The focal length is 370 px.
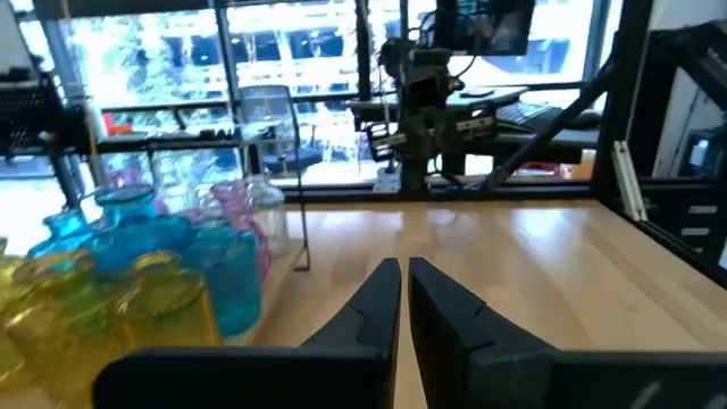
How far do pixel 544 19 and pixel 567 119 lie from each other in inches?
110.08

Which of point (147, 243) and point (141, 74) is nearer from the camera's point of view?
point (147, 243)

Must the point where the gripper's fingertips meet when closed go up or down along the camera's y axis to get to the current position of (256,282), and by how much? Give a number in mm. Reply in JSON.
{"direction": "down", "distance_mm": 45}

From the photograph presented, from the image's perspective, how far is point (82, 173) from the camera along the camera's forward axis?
2.56m

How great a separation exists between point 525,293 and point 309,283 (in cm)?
26.4

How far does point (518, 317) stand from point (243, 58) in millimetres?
3379

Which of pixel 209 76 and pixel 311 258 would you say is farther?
pixel 209 76

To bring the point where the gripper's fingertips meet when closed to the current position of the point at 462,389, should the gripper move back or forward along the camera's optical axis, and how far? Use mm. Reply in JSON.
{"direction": "back", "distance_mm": 49}

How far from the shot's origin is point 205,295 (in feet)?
0.86

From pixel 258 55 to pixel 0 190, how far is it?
98.60 inches

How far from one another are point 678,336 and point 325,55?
320.9 centimetres

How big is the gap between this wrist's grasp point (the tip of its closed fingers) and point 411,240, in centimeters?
47.4

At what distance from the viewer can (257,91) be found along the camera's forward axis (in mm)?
3207

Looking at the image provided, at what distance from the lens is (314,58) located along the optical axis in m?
3.16

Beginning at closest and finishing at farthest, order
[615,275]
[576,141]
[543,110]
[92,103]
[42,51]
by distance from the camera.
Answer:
[615,275] < [576,141] < [543,110] < [92,103] < [42,51]

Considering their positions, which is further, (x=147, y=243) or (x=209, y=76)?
(x=209, y=76)

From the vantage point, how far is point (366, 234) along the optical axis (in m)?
0.60

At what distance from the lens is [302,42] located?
3.13 meters

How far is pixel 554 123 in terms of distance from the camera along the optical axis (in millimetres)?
660

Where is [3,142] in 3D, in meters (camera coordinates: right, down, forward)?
(-1.908, -0.348, 1.918)

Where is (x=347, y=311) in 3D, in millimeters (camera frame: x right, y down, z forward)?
(-4, 20, 71)

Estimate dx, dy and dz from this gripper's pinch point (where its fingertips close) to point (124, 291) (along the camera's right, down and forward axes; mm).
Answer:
(-176, 38, 140)

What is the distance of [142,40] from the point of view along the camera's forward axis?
3110 millimetres

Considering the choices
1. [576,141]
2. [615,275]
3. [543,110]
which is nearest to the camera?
[615,275]

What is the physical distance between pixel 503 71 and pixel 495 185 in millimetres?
2701

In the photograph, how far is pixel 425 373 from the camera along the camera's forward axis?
0.09 meters

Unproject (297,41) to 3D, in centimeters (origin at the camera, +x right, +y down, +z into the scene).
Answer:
(-59.5, -142.7, 312.6)
